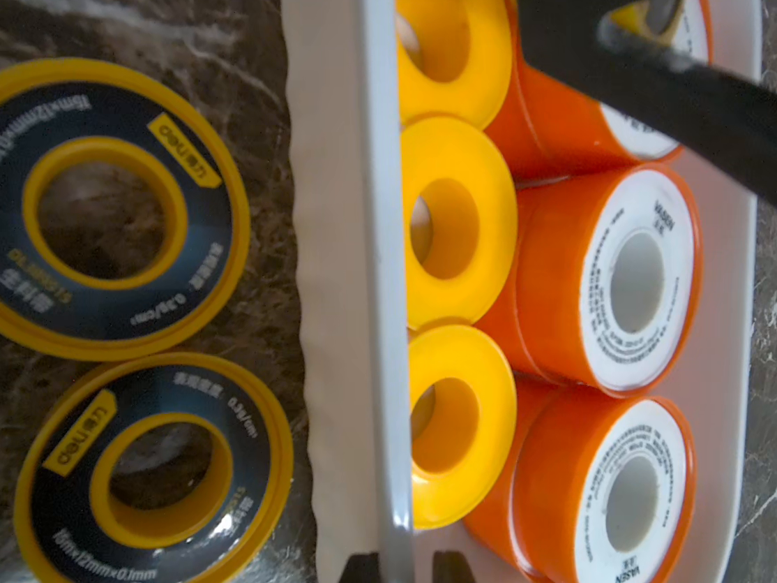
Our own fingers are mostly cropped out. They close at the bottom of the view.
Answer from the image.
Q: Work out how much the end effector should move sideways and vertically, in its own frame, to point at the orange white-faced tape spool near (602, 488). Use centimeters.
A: 6.4 cm to the right, 2.9 cm down
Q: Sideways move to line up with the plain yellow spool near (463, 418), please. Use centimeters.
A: 1.8 cm to the right
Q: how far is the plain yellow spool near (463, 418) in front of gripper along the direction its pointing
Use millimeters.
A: 55 mm
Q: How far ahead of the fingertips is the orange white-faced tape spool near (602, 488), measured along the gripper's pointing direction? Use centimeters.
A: 4.9 cm
